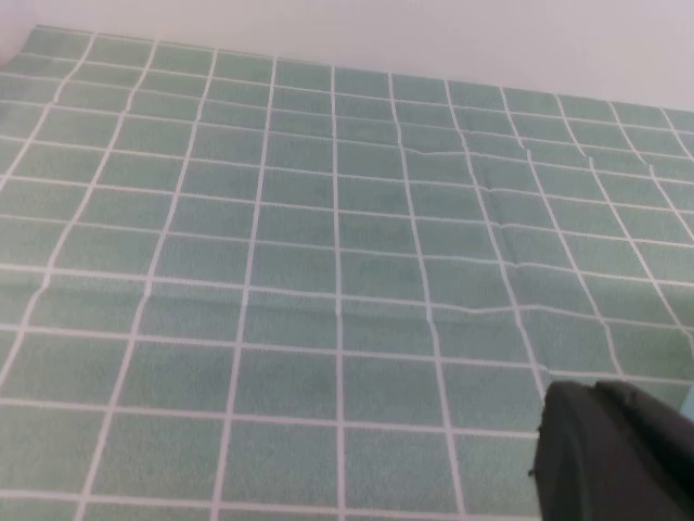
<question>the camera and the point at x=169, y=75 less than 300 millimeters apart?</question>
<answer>No.</answer>
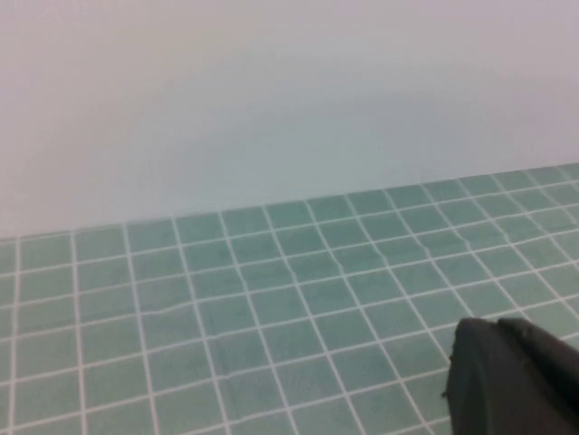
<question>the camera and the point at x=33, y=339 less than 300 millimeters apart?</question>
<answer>No.</answer>
